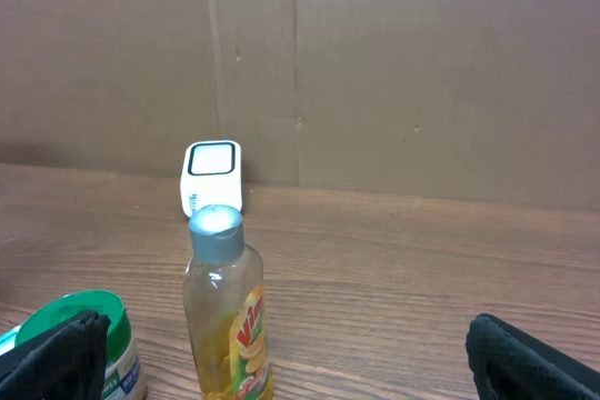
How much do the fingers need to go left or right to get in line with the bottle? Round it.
Left by 4 cm
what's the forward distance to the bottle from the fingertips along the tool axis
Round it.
Roughly 9 cm
